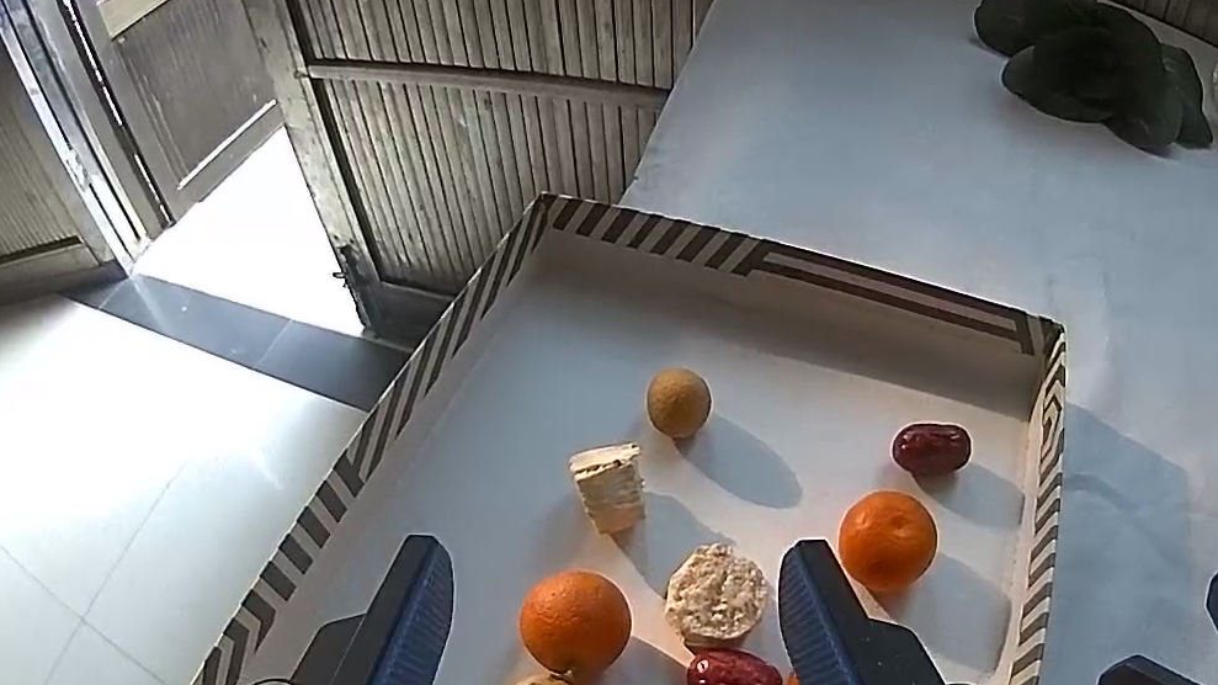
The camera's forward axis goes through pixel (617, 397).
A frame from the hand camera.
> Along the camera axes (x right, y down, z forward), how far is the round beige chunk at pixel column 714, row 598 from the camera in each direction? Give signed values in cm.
[3.1, 6.5, 21.7]
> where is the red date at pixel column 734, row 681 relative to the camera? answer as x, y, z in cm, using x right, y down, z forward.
[3.5, 8.6, 20.1]
